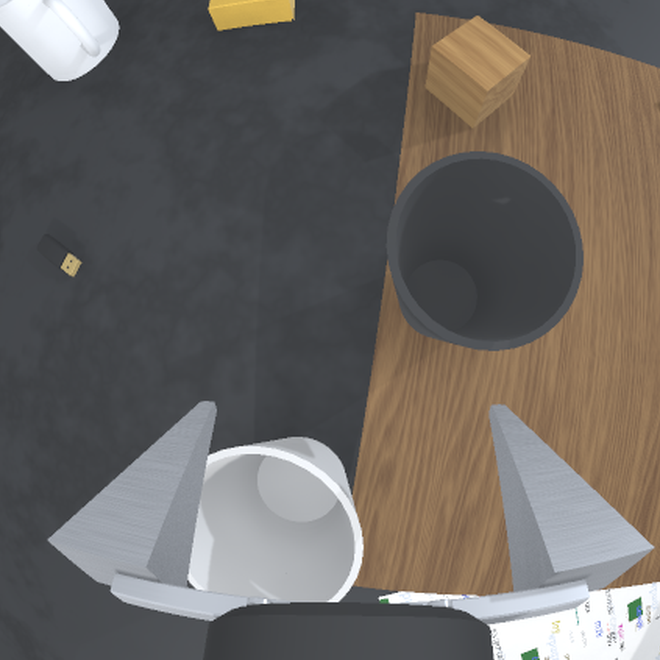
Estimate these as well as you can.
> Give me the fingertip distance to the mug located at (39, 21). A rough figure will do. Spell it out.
thirty-four centimetres
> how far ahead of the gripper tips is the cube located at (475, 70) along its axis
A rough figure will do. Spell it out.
seventeen centimetres
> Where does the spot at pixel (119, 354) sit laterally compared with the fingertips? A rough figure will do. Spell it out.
left: fifteen centimetres
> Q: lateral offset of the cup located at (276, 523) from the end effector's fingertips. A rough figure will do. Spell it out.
left: four centimetres
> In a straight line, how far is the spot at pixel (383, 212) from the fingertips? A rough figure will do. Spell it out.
fifteen centimetres
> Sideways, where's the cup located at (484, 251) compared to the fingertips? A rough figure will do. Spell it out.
right: seven centimetres
